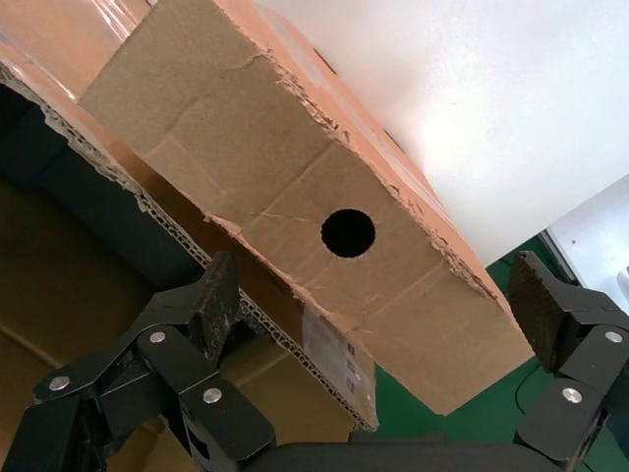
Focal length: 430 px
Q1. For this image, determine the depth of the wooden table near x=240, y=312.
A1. not in frame

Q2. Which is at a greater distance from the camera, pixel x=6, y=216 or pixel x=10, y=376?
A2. pixel x=6, y=216

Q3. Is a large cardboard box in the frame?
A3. yes

